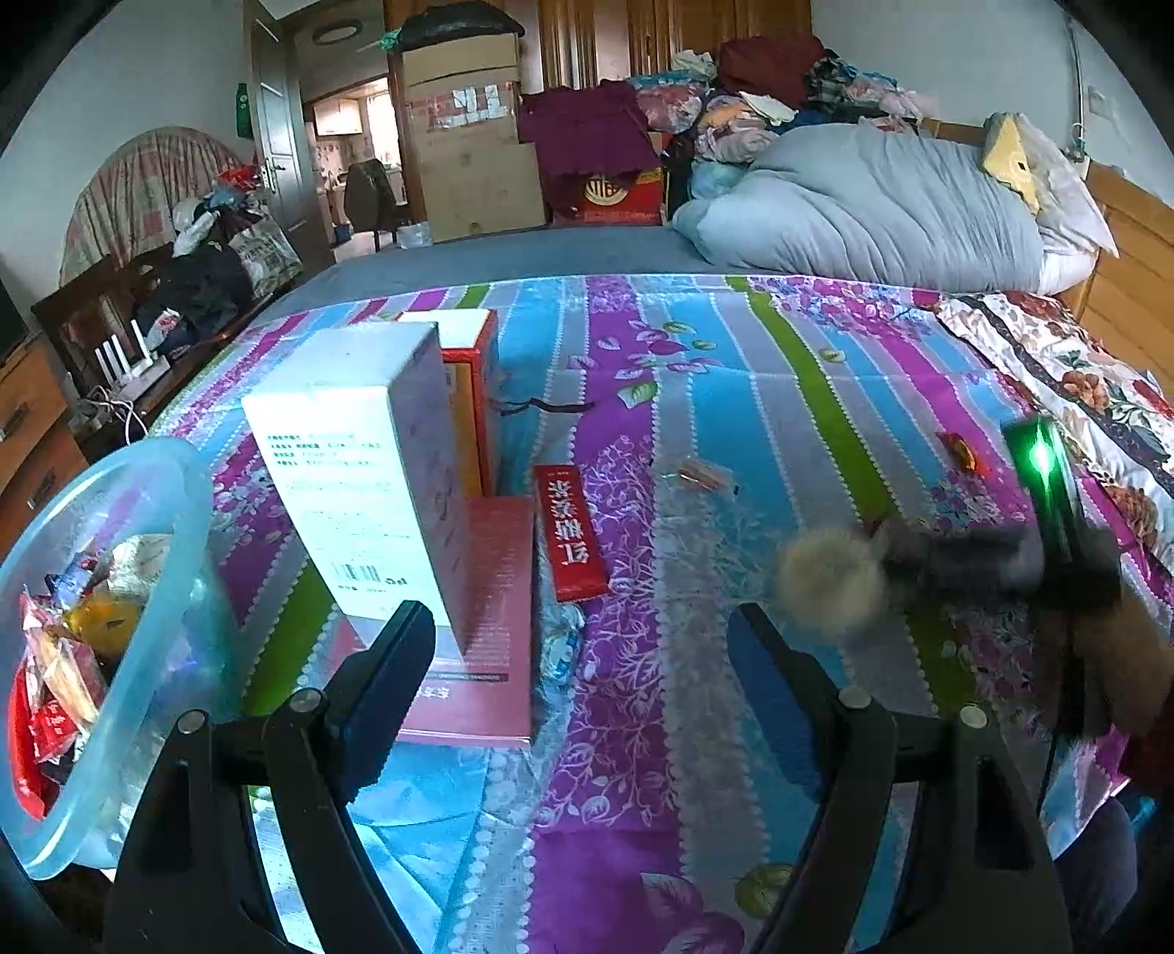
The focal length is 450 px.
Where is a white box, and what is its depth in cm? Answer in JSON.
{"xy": [352, 422], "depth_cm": 13.1}
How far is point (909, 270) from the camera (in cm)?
66.0
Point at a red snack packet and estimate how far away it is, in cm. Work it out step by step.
Position in the image: (572, 548)
Edges: (544, 536), (592, 526)
Size in the image = √((592 - 544)² + (536 - 526)²) = 49 px
Actual size ≈ 3.4 cm
Distance = focal length · actual size / size in the image = 450 · 3.4 / 49 = 31.2 cm
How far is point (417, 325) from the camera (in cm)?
16.5
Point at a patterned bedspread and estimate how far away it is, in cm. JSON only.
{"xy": [650, 823], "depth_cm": 17.5}
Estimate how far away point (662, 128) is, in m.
1.21
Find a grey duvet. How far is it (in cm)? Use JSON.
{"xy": [833, 200], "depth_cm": 69.6}
